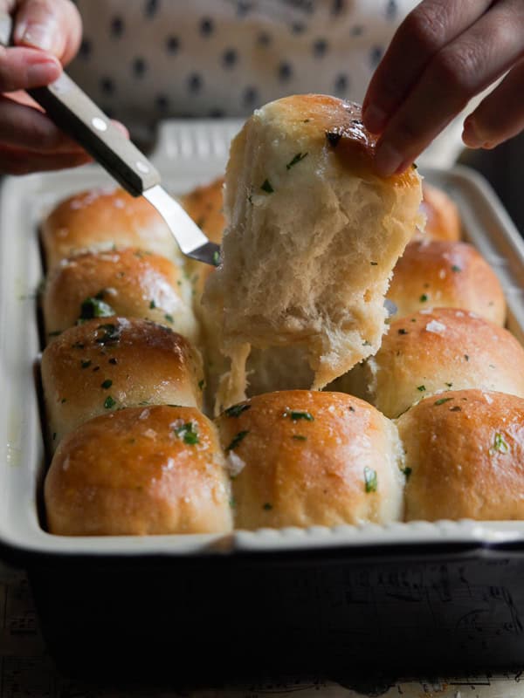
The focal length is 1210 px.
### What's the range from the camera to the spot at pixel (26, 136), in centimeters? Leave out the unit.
48.0

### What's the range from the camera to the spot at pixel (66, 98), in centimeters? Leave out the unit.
45.7

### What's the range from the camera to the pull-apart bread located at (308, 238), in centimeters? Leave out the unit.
40.8

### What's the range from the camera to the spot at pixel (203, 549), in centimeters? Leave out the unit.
34.7

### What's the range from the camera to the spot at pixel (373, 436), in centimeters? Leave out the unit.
39.6

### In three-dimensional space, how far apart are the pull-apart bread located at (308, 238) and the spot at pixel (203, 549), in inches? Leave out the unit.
4.6

